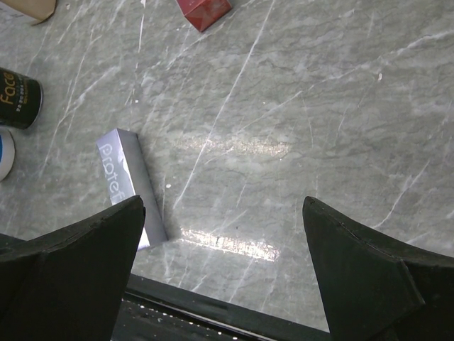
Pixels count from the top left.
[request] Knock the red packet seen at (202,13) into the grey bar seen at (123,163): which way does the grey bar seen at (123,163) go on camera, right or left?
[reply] left
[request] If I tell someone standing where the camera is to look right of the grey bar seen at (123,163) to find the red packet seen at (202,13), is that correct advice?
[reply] yes
